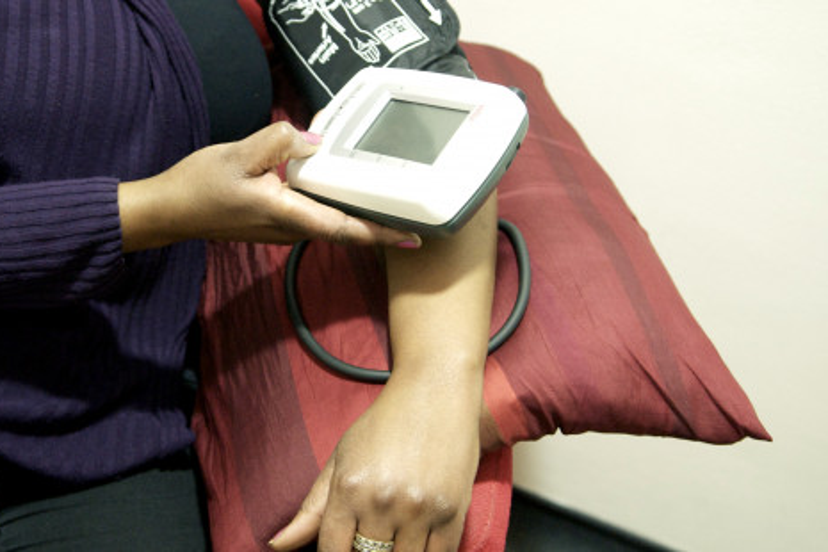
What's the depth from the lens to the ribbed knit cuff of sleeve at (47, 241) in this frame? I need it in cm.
Around 49.8 centimetres
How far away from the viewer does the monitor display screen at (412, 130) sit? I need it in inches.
Around 20.2 inches
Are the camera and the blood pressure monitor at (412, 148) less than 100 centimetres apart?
Yes
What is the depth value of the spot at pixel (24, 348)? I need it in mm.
Around 567 millimetres
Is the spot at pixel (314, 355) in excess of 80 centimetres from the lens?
No
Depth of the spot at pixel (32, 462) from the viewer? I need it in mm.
Around 566 millimetres
